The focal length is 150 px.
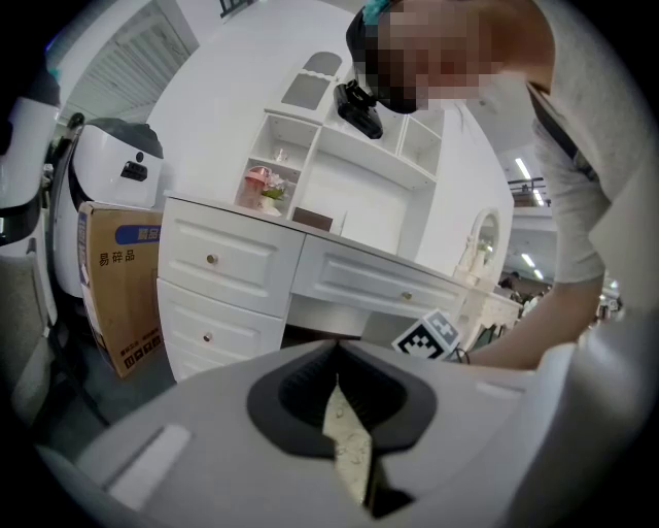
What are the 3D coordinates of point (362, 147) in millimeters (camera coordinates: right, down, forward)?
(155, -623, 708)

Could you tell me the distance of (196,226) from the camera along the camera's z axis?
0.298m

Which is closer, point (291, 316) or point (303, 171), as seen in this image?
point (303, 171)

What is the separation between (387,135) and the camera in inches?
32.98

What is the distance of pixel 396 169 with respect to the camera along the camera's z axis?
2.634ft

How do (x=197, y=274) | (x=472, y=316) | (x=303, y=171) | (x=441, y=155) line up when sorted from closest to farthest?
(x=197, y=274) < (x=303, y=171) < (x=441, y=155) < (x=472, y=316)

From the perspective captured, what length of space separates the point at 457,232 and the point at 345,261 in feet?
4.441

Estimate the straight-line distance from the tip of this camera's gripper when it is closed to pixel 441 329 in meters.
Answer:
0.179

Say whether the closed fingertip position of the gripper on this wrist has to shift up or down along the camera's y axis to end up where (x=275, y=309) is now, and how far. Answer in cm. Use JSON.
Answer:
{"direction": "down", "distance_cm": 6.2}

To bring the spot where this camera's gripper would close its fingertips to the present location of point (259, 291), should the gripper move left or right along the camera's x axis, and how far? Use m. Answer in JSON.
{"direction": "left", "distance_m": 0.189}

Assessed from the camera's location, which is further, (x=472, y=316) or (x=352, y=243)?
(x=472, y=316)

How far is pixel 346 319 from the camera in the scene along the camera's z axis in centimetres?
111.4

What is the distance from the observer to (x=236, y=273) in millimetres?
336

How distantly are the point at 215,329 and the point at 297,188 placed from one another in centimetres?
62.3

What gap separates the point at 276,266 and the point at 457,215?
150.5 cm

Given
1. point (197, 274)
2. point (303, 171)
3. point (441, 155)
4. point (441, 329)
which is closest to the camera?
point (441, 329)

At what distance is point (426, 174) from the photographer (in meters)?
0.742

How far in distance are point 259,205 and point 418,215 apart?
0.901 meters

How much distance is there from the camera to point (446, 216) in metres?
1.092

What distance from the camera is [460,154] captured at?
1.005 m

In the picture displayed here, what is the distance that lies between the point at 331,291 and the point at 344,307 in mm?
757

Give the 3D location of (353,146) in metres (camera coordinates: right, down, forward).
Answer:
(0.108, -0.641, 0.725)

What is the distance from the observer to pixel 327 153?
85.8 cm

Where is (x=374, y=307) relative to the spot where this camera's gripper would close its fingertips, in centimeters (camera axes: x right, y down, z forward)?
(10.4, 6.8, 30.4)

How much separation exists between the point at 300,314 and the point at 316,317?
120mm

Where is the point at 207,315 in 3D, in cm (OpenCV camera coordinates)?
(-34.2, 13.8, 34.0)

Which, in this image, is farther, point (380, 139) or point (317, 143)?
point (380, 139)
